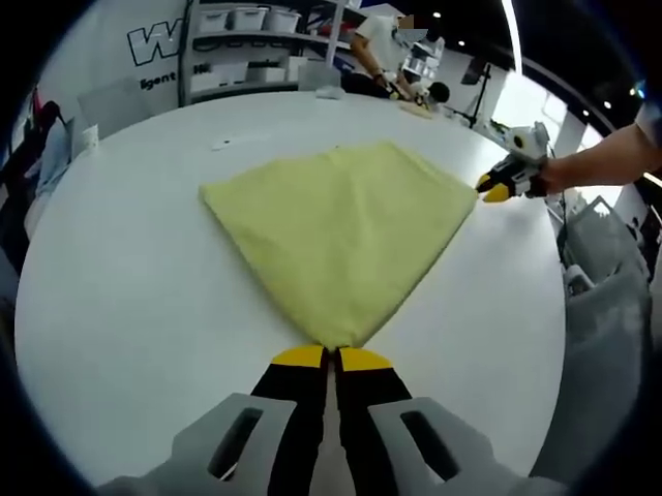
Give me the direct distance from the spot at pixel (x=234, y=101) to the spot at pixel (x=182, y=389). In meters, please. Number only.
0.843
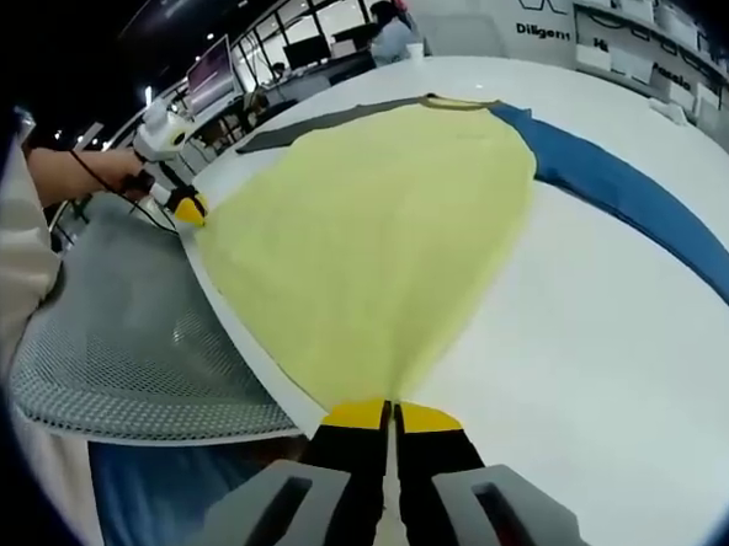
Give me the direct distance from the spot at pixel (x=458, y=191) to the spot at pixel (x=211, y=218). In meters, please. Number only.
0.326
